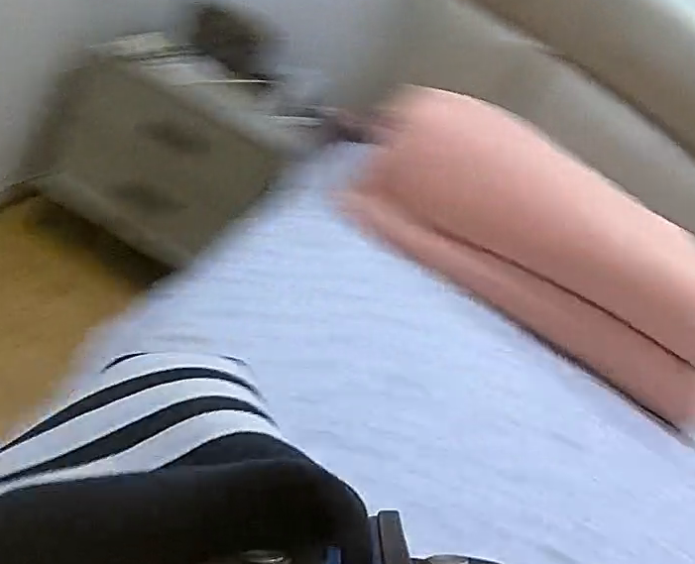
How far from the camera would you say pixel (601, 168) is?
It's 5 feet away.

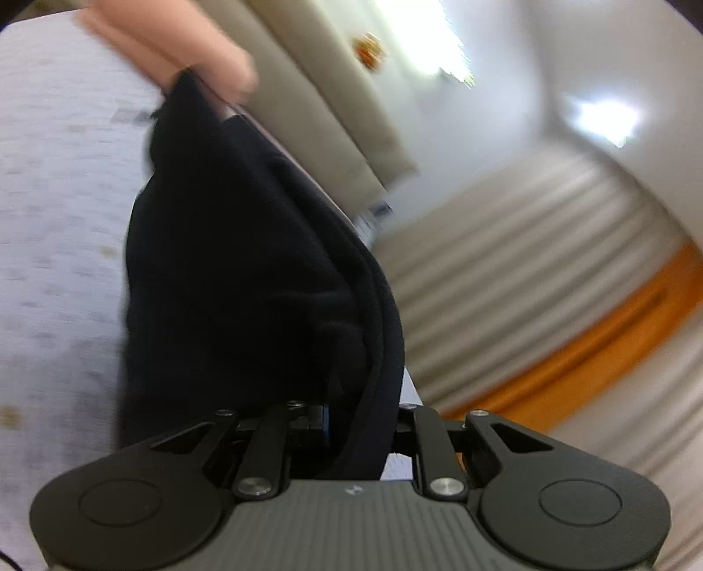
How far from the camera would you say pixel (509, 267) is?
It's 6 feet away.

